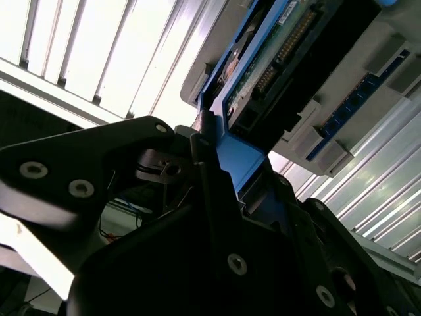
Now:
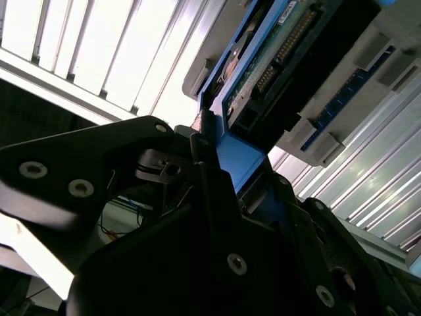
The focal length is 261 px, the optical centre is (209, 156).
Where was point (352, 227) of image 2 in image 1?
[358, 237]
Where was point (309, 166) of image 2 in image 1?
[314, 175]
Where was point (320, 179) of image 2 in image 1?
[326, 188]
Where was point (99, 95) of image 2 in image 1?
[92, 101]
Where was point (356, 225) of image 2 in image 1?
[363, 235]
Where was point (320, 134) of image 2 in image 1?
[326, 143]
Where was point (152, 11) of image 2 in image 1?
[148, 12]
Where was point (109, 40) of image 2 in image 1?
[102, 43]
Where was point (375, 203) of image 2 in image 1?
[383, 213]
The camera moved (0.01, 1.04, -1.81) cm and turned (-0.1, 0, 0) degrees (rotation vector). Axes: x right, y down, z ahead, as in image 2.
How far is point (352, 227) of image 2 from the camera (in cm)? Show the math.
Match in image 1: (358, 237)
Lens distortion: small
Without the rotation = (358, 237) rotated by (0.1, 0, 0) degrees = (358, 237)
Disparity in y = 237 - 227 = 10 px
Pixels from centre = 237 - 156 = 81 px
Depth = (focal length * move down - pixels from centre * move ahead) / disparity = (261 * 1.04 - 81 * (-1.81)) / 10 = (271.44 - (-146.61)) / 10 = 418.05 / 10 = 41.8 cm
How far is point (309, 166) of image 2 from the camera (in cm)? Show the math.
Match in image 1: (314, 175)
Lens distortion: small
Without the rotation = (314, 175) rotated by (0.1, 0, 0) degrees = (314, 175)
Disparity in y = 175 - 166 = 9 px, too small to triangulate
Depth ≈ 35.6 cm
